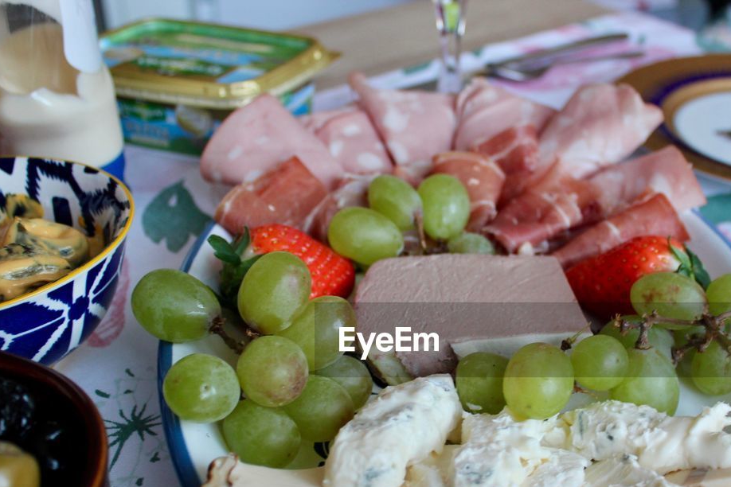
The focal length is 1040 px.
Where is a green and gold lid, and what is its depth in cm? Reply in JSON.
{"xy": [208, 62], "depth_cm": 62.2}
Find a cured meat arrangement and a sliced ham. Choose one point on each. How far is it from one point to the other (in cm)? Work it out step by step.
Cured meat arrangement: at (474, 147), depth ≈ 59.0 cm
Sliced ham: at (263, 145), depth ≈ 55.6 cm
Offset across the image ≈ 11.4 cm
Depth offset = 59.0 - 55.6 = 3.4 cm
Distance = √(offset across the image² + depth offset²) = √(11.4² + 3.4²) = 11.9 cm
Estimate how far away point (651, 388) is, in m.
0.42
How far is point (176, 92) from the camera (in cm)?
58.4
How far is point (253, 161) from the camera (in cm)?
55.3
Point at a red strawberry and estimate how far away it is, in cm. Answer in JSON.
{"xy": [626, 269], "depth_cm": 47.6}
